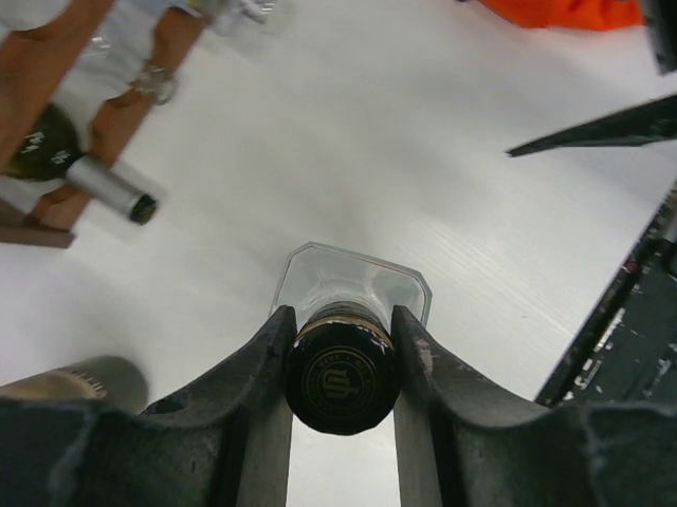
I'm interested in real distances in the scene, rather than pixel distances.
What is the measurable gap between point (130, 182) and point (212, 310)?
0.138 m

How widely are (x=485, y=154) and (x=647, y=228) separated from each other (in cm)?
16.9

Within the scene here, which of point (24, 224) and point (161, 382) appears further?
point (161, 382)

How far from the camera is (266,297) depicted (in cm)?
41.5

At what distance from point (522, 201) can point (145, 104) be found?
351 millimetres

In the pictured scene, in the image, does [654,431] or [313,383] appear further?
[313,383]

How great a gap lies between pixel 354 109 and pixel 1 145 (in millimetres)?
270

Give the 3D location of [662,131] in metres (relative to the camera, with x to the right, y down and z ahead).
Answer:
(0.145, -0.055, 0.199)

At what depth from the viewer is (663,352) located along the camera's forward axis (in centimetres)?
40.9

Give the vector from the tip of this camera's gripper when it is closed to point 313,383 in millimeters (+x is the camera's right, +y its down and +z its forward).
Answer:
(-6, 5, -66)

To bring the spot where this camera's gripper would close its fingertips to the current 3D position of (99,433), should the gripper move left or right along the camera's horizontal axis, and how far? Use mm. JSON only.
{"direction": "left", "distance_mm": 20}

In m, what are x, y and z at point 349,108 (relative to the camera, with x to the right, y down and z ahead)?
(0.011, -0.134, 0.422)

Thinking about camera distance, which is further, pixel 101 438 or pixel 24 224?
pixel 24 224

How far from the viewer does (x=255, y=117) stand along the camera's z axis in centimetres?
42.2

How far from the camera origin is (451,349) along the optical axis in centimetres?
41.4

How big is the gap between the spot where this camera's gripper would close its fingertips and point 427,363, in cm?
6.2

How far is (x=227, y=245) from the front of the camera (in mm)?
417

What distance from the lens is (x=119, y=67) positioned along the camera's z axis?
383mm

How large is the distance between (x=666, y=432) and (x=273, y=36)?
0.454 meters

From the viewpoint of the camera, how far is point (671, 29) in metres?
0.226

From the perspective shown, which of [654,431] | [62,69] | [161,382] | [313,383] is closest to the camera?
[654,431]

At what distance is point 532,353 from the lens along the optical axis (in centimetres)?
41.3

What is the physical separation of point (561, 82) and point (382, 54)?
170mm

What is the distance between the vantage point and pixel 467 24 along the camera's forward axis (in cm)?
42.4

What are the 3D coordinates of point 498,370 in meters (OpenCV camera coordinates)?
(0.146, 0.107, 0.412)

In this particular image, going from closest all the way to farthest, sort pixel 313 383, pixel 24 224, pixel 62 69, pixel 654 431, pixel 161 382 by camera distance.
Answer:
pixel 654 431 → pixel 313 383 → pixel 62 69 → pixel 24 224 → pixel 161 382

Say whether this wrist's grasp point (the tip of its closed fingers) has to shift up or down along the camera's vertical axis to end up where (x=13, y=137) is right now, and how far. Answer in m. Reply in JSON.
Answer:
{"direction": "up", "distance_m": 0.094}
